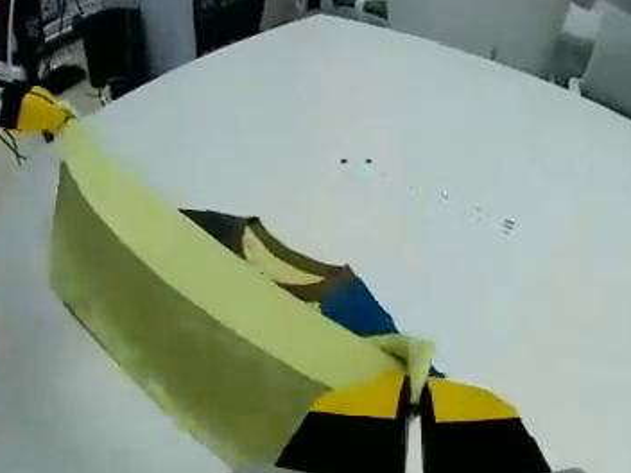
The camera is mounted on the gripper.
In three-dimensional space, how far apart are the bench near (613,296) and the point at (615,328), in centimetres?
4.8 cm.
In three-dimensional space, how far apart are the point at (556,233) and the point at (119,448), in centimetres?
52.7 cm.
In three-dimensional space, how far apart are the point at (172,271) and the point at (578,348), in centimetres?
36.0 cm.
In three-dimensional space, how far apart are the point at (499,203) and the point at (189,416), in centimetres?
42.3 cm.
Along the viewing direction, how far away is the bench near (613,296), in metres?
0.335 m.
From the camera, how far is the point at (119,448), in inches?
9.8 in.
